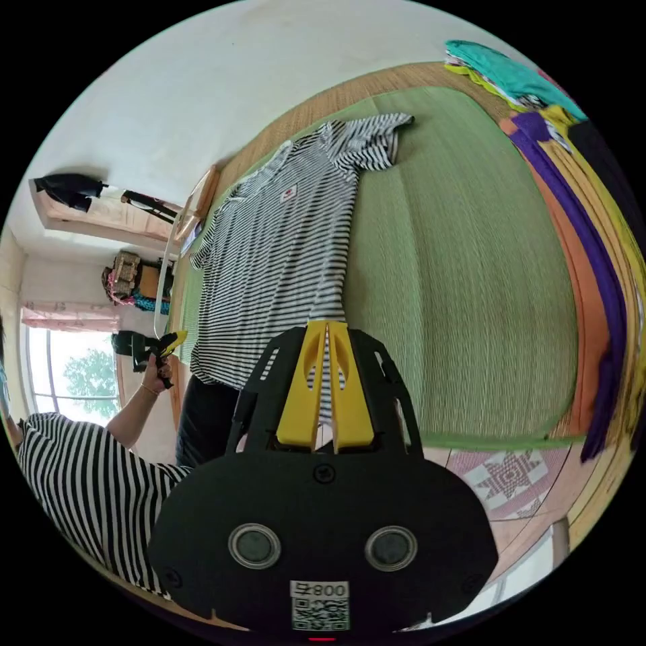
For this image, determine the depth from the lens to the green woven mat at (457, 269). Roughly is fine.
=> Depth: 18 centimeters.
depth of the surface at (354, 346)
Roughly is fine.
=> The surface at (354, 346) sits about 10 centimeters away.
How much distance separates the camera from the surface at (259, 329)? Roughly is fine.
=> 36 centimeters.
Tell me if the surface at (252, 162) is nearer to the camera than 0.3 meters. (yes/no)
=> No
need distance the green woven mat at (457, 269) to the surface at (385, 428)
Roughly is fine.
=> Estimated: 21 centimeters.
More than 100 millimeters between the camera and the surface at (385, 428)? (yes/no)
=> No
